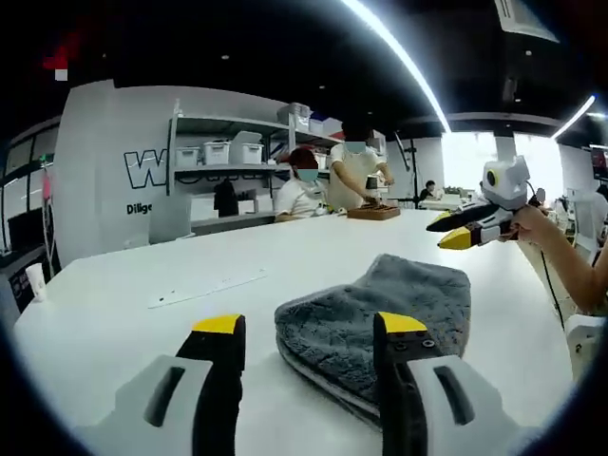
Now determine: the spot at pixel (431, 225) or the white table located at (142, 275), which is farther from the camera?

The white table located at (142, 275)

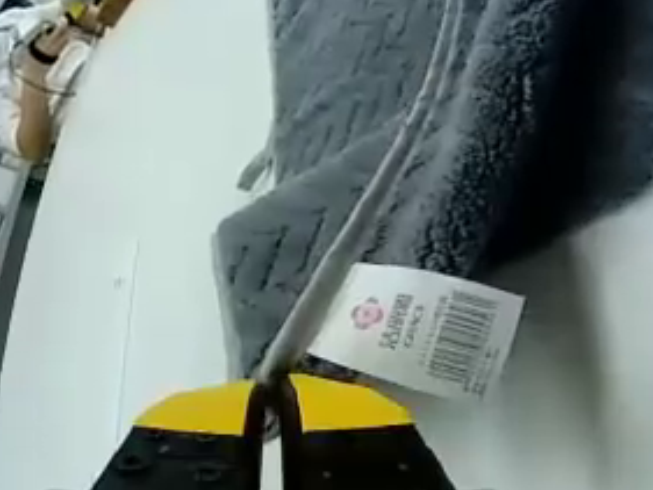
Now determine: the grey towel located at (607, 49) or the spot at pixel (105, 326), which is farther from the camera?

The spot at pixel (105, 326)

